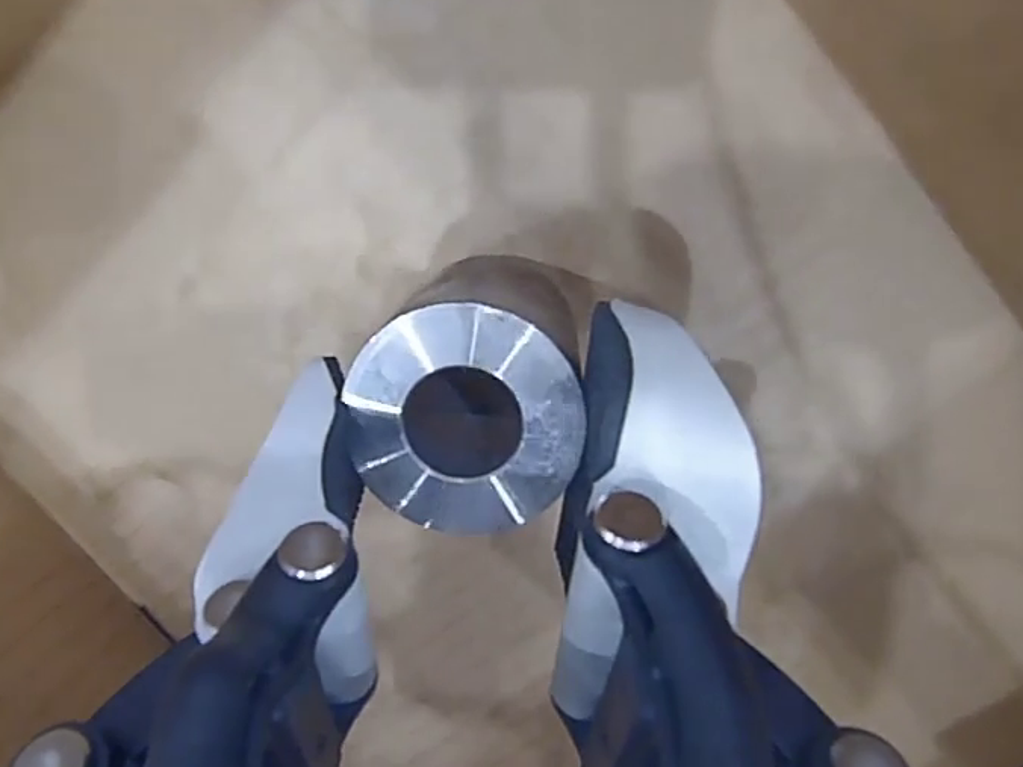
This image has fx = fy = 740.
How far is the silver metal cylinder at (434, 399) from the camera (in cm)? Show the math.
Real size ≈ 3.6 cm
Opposite edges: (346, 409), (579, 384)
Apparent size = √((579 - 346)² + (409 - 384)²) = 234 px
Depth = focal length × real size / apparent size = 740 × 3.6 / 234 = 11.4 cm
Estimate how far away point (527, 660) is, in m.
0.19
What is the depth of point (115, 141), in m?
0.17
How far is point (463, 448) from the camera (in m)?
0.12
